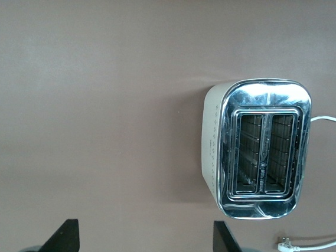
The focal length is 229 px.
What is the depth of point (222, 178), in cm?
40.1
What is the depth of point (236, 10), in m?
0.505
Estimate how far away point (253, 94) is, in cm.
36.6
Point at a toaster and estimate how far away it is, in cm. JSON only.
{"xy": [262, 147], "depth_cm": 38.6}
